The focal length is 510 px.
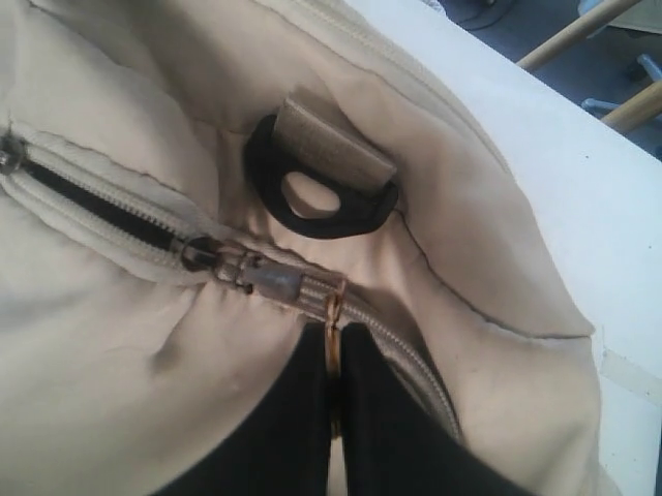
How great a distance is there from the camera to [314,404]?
0.275ft

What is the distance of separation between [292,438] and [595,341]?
0.371 metres

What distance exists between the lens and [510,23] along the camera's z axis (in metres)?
2.736

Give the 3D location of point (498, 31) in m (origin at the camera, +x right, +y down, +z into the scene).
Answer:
(0.875, -1.005, 2.668)

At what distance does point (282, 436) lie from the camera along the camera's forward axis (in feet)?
0.237

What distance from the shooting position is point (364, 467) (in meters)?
0.067

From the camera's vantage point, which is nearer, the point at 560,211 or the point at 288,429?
the point at 288,429

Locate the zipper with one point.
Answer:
[93,212]

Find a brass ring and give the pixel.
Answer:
[334,308]

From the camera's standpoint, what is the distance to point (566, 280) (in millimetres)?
396

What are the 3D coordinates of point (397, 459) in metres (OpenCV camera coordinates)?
(0.009, 0.030, 0.067)

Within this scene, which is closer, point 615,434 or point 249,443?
point 249,443

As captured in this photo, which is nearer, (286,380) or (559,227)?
(286,380)

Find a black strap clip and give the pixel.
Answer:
(321, 196)

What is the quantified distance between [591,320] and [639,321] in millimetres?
47

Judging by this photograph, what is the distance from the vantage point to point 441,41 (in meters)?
0.490

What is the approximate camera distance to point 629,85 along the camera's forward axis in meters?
2.834

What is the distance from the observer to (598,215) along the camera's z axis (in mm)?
441

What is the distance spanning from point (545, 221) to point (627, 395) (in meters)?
0.139

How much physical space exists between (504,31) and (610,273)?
2593mm
